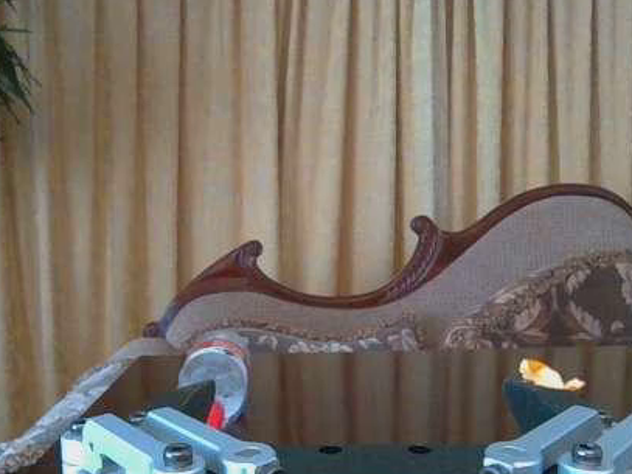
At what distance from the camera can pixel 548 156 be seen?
2.600 m

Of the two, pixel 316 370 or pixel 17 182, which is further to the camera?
pixel 17 182

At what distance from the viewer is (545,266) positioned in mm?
1845

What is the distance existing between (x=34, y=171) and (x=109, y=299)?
57.5 cm

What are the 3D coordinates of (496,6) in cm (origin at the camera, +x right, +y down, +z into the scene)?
(74.7, -95.2, 253.1)

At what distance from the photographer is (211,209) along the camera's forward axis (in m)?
2.502

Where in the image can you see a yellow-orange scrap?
(544, 373)

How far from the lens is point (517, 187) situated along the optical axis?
2.558 m

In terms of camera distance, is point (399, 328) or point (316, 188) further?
point (316, 188)

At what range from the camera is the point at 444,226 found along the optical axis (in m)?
2.533

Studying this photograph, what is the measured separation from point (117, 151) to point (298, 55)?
823 millimetres

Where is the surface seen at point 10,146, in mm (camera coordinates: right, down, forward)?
(-1195, -352, 2419)

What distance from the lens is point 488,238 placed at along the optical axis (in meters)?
2.022

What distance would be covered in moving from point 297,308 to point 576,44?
1696 mm

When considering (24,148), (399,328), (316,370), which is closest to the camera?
(316,370)

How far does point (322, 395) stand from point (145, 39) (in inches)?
84.61

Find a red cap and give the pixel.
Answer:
(216, 415)

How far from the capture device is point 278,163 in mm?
2475

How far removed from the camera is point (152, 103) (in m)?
2.451
